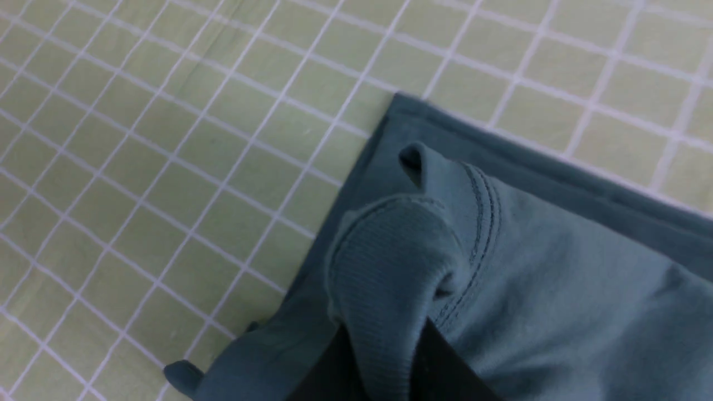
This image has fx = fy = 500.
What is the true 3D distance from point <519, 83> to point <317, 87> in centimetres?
14.0

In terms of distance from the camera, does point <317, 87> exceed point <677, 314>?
Yes

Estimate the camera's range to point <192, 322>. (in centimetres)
32.6

